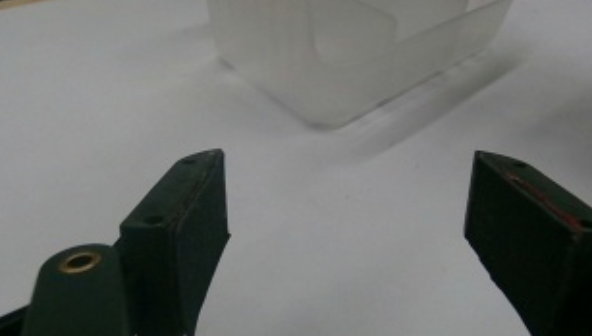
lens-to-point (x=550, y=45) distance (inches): 14.6
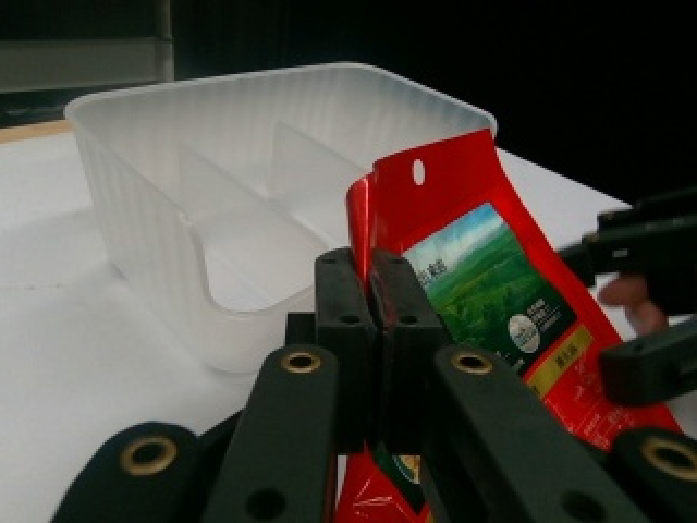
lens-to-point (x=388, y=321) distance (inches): 3.2
